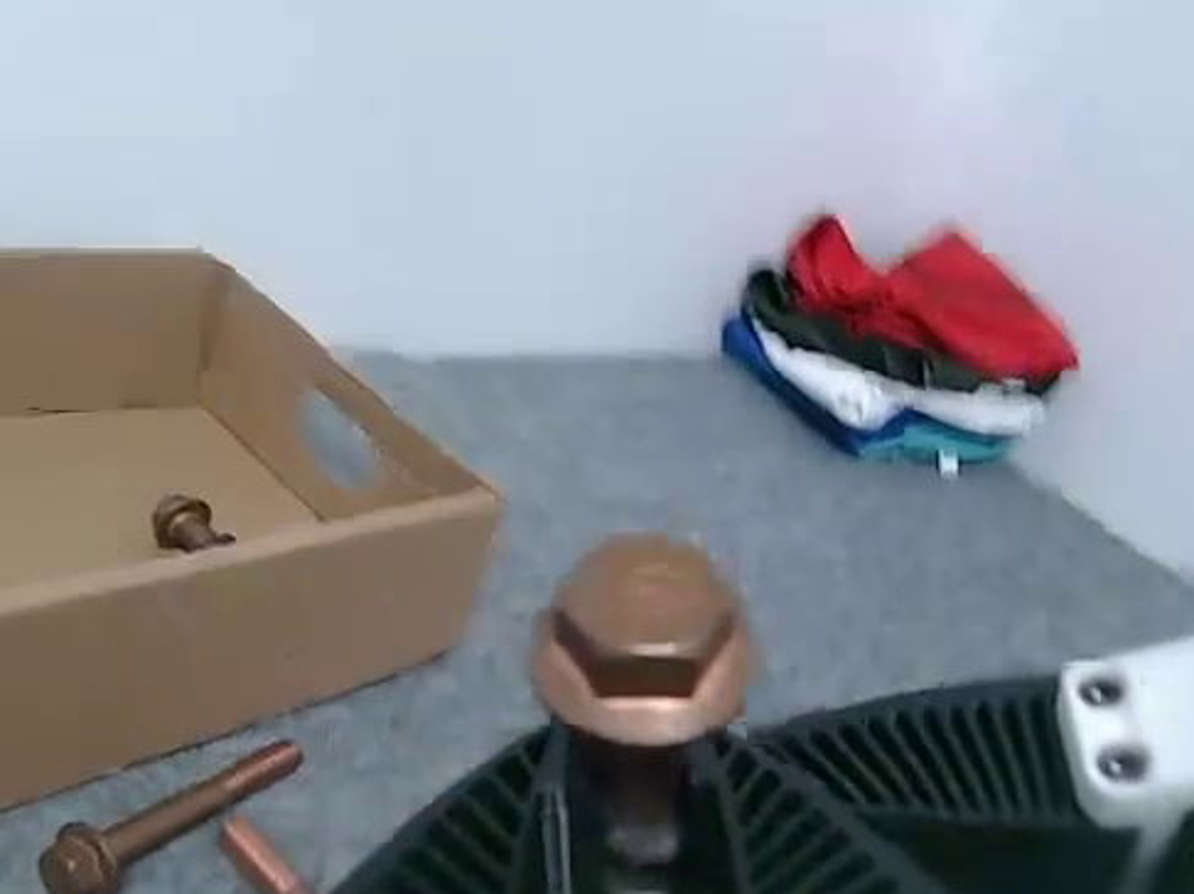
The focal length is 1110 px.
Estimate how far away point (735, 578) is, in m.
0.505
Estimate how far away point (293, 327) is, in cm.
41.8
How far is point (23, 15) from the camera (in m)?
0.390
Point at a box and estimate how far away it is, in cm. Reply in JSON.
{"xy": [99, 384], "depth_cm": 43.2}
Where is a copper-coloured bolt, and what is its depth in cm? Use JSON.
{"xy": [644, 654], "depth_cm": 9.6}
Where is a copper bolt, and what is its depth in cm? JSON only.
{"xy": [82, 868], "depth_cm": 26.5}
